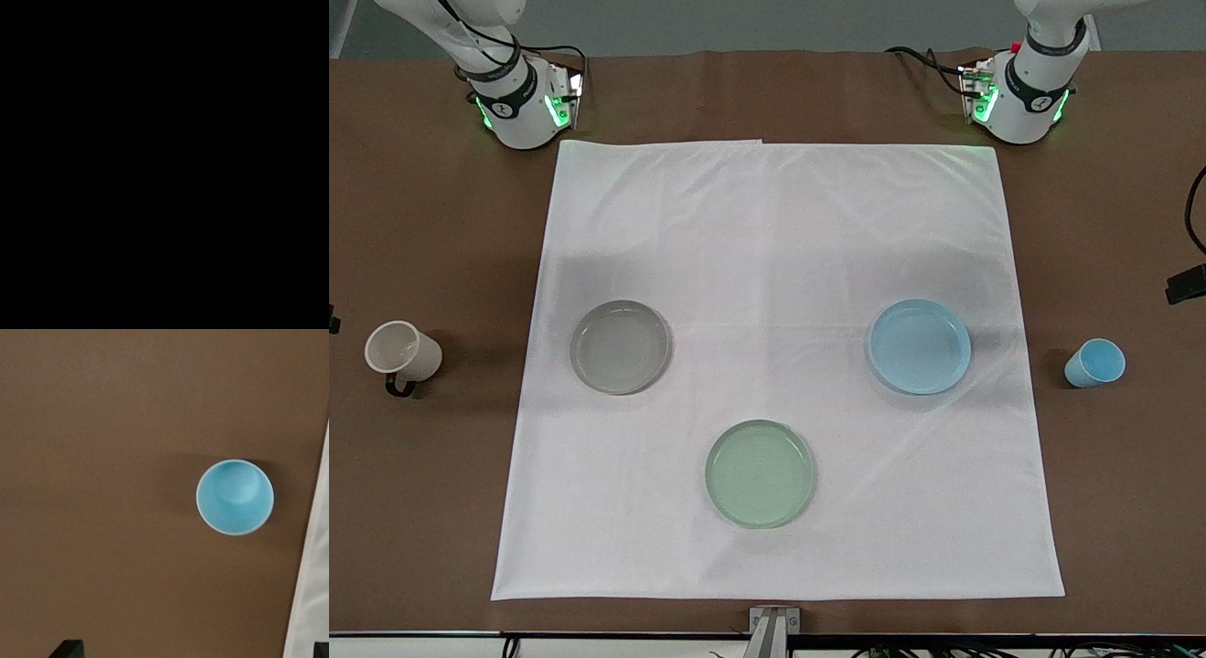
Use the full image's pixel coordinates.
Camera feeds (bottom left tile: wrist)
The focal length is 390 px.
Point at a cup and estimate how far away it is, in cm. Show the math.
Location: (234, 497)
Edge pixels: (196, 497), (274, 497)
Size in the image = 274 − 196 = 78 px
Physical size ≈ 8.6 cm
Distance from the camera = focal length × physical size / size in the image = 390 × 8.6 / 78 = 43.0 cm
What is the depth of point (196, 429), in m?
0.45
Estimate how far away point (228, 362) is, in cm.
42.8
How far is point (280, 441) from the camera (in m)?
0.45
